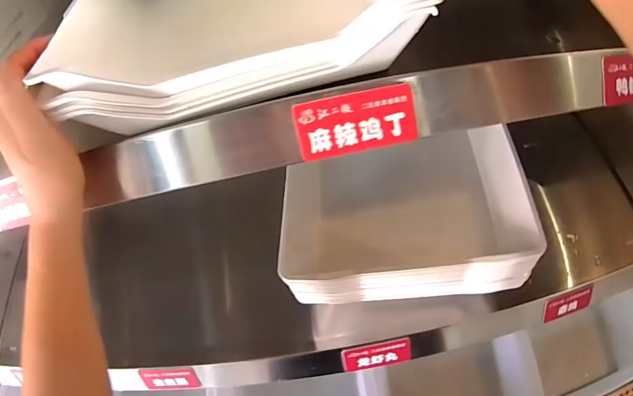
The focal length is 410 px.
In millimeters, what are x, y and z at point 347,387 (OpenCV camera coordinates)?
(74, 393, 790)

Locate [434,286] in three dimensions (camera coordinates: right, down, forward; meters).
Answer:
(0.135, 0.098, 0.444)

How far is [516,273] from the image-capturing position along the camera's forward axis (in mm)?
385

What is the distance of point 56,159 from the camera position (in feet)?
0.703

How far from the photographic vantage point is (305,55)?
244mm

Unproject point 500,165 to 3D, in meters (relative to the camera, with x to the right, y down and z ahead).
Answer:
(0.211, -0.036, 0.435)

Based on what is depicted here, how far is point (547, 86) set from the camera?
0.385 metres

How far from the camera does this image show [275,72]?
0.250 meters

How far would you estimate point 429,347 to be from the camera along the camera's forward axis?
70.7 centimetres

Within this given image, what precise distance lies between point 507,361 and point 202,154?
12.925ft

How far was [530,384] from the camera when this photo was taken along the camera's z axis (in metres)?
0.606

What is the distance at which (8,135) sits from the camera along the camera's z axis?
19.6 centimetres

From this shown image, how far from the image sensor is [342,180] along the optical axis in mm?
500
